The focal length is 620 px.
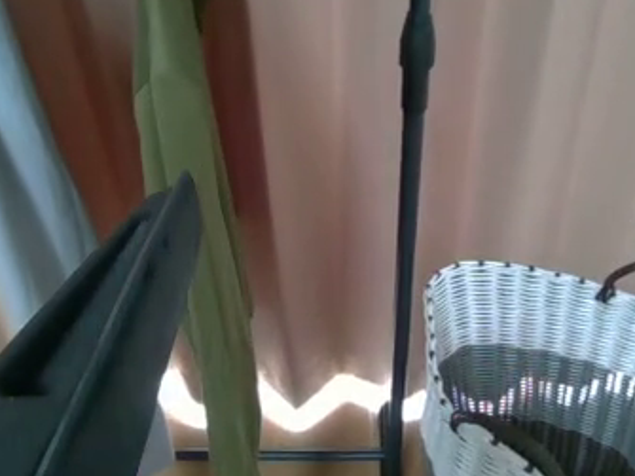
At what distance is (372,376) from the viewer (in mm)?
1193

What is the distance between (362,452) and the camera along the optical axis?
110.9cm

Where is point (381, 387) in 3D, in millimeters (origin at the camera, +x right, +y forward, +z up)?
(128, 1199, -292)

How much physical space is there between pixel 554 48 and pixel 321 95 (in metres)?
0.322

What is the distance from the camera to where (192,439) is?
111.1 cm

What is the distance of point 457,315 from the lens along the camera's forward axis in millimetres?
943

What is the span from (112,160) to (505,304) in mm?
605

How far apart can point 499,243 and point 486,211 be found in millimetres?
70

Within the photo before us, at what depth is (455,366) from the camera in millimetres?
969

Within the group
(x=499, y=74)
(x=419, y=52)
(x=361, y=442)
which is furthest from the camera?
(x=361, y=442)

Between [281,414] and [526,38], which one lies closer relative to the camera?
[526,38]

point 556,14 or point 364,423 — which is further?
point 364,423

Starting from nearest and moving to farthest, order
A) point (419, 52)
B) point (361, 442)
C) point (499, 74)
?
point (419, 52), point (499, 74), point (361, 442)

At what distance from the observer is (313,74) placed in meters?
0.842

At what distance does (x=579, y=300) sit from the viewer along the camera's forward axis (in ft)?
2.725

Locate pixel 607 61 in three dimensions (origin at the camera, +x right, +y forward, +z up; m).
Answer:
(0.394, 0.794, 0.240)

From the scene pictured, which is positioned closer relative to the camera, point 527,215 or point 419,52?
point 419,52

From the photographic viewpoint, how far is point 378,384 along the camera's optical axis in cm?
119.4

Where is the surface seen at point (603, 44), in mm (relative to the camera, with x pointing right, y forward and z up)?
(383, 782, 260)

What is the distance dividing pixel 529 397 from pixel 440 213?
327mm

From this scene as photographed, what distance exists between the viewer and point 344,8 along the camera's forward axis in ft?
2.577

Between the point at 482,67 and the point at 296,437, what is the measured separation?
0.732 m

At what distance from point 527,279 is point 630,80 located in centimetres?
31.3
